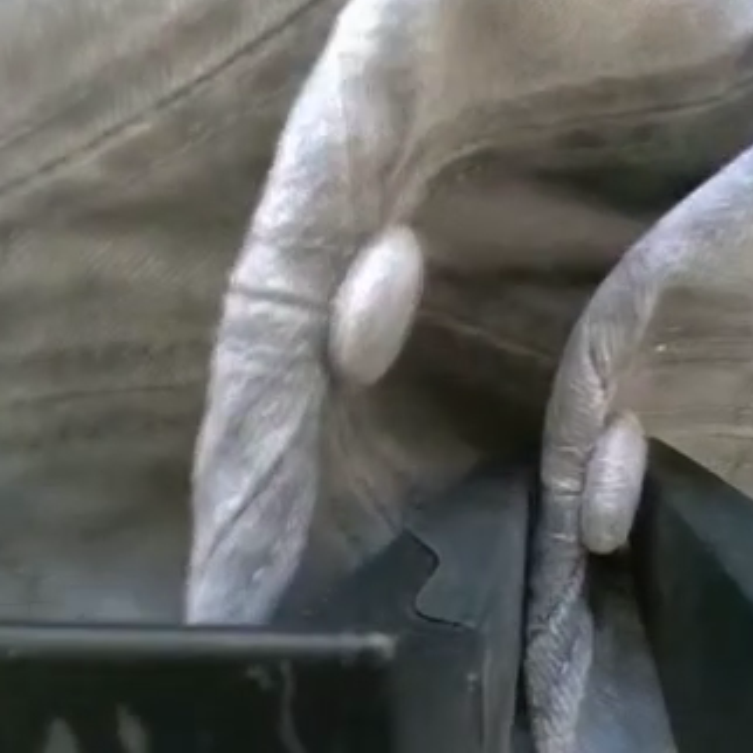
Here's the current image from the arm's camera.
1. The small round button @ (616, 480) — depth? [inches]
Roughly 3.4 inches from the viewpoint.
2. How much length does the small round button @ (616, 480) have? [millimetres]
Roughly 17 millimetres.
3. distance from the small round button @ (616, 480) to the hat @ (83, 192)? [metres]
About 0.067 metres, straight-line.
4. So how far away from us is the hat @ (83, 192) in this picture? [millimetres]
The depth is 82 millimetres.
